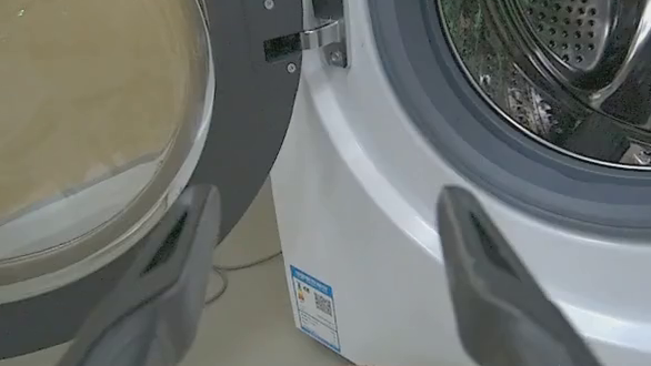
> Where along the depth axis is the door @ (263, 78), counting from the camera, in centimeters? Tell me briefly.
It's 44.6 cm away.
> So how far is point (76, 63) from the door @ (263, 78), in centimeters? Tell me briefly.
That's roughly 14.6 cm.
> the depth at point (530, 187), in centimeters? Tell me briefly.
It's 42.5 cm away.
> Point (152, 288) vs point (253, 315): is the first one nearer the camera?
yes
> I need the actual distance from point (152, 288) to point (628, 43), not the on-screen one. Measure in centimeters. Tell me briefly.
roughly 74.4 cm
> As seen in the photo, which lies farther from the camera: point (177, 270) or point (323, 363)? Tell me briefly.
That would be point (323, 363).
